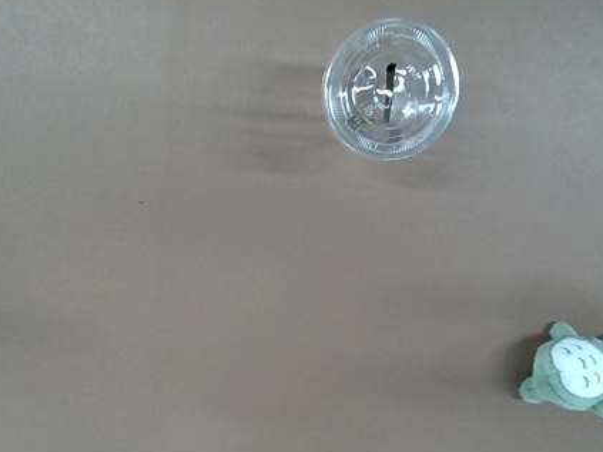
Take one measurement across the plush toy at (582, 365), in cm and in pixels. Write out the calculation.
Actual size ≈ 7.5 cm
Opposite edges: (573, 410), (588, 337)
Apparent size = √((588 - 573)² + (410 - 337)²) = 75 px
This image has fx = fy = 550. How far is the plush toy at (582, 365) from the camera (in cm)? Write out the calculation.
Depth = focal length × actual size / apparent size = 550 × 7.5 / 75 = 55.0 cm
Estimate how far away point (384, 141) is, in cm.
41.0
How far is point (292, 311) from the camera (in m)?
0.61
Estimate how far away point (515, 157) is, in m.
0.55
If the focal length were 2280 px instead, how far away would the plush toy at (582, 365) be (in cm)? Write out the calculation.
Depth = focal length × actual size / apparent size = 2280 × 7.5 / 75 = 228.0 cm
